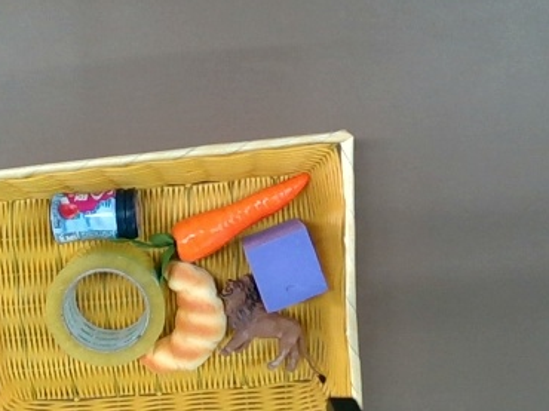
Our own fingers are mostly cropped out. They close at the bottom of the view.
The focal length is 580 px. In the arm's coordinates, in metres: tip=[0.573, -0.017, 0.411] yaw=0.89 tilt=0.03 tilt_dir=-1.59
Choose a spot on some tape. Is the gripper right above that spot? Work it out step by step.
Tape: at (66, 306)
Going straight down, the gripper lands at: (196, 205)
Gap right in the image ≈ -0.124 m
Gap up in the image ≈ -0.090 m
Image right, in the arm's axes = (cos(yaw), sin(yaw)) = (cos(0.89), sin(0.89)) = (0.629, 0.777)
Image up, in the arm's axes = (-sin(yaw), cos(yaw)) = (-0.777, 0.629)
Move = gap right × image right + gap up × image up = -0.124 × (0.629, 0.777) + (-0.090) × (-0.777, 0.629) = (-0.008, -0.153) m
Target = tip + move = (0.573, -0.017) + (-0.008, -0.153) = (0.565, -0.170) m
Distance to move = √((-0.008)² + (-0.153)²) = 0.153 m
Lined up (within 0.02 m)? 0.153 ≥ 0.02, so no
